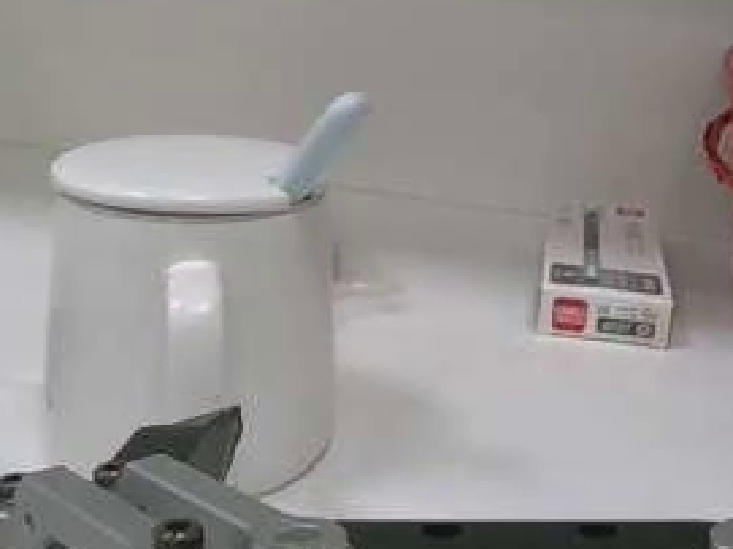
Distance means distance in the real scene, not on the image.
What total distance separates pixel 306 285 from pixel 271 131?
0.358 meters

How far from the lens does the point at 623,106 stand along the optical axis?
60.5 centimetres

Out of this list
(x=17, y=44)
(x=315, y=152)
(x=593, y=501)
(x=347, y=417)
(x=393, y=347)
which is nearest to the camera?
(x=315, y=152)

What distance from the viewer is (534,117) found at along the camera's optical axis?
622mm

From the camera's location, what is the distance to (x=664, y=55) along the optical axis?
1.935 ft

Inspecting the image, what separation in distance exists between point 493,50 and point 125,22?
23.6cm

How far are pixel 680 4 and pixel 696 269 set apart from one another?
0.151 meters

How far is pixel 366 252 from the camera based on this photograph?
0.552 meters

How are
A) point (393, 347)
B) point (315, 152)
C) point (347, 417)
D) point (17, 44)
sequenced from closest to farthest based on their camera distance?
point (315, 152)
point (347, 417)
point (393, 347)
point (17, 44)

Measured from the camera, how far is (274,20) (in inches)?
25.38

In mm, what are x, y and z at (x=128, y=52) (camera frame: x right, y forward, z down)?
(-151, 678, -142)

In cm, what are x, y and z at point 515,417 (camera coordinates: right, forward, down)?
(5.5, 39.3, 5.2)

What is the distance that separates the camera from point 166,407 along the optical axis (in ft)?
0.947

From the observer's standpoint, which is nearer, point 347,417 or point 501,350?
point 347,417

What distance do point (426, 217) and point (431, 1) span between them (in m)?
0.128

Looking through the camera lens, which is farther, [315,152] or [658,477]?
[658,477]

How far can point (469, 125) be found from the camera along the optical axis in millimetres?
633

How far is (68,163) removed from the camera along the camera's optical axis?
32.6 centimetres

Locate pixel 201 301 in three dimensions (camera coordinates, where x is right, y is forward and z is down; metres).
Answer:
(-0.043, 0.282, 0.007)

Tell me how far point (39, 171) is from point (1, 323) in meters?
0.236

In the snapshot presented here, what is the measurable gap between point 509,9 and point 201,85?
202 mm

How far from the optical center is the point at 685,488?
1.156 feet
